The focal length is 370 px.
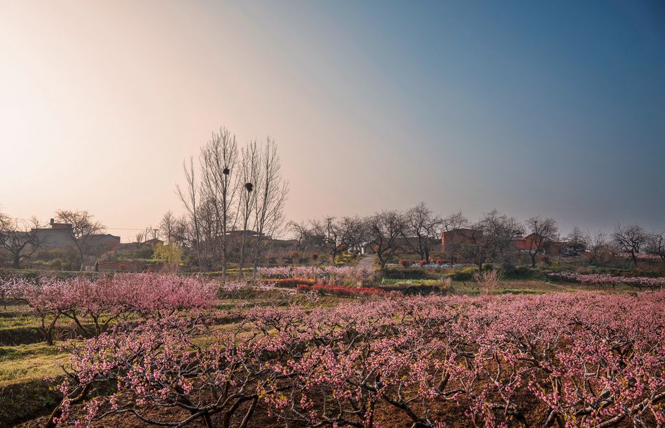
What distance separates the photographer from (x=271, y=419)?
5.81 metres

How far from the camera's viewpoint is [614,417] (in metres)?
4.38

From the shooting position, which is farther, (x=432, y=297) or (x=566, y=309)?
(x=432, y=297)

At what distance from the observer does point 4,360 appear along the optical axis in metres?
8.63

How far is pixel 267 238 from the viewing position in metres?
30.6

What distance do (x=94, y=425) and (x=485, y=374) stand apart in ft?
21.6

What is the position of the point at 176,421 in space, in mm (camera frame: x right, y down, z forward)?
(-2303, 3069, 5453)

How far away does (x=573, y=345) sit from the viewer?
849 centimetres

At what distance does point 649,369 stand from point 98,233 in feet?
234

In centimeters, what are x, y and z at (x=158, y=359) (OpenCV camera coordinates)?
(-244, 205, 519)

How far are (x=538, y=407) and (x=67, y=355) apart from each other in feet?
33.2

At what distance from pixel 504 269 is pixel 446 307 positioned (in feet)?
84.3

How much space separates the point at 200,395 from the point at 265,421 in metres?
1.40

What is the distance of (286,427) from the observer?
4469 millimetres

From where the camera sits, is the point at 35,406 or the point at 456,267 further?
the point at 456,267

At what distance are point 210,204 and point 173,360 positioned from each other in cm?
2440

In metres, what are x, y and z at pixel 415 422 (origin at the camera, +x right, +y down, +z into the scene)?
(1.10, 2.76, 4.89)

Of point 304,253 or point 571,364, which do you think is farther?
point 304,253

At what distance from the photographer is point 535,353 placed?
21.7 ft

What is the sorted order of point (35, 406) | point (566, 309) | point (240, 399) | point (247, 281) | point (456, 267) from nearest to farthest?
point (240, 399)
point (35, 406)
point (566, 309)
point (247, 281)
point (456, 267)

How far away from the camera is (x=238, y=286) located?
849 inches

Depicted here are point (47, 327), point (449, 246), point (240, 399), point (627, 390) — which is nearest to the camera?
point (627, 390)

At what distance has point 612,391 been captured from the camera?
4480 millimetres
